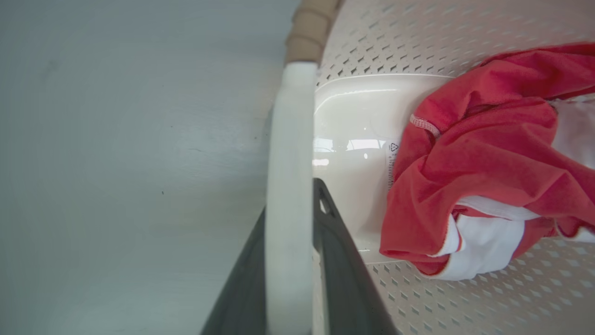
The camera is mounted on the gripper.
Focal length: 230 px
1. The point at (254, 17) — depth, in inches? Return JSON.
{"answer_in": 7.1}
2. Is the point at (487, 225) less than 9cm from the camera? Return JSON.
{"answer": false}
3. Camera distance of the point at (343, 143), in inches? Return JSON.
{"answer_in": 7.8}
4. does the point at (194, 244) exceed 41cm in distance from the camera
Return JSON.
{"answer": false}
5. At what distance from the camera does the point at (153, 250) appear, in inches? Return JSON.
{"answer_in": 7.4}
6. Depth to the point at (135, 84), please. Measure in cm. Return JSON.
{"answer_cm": 17.0}
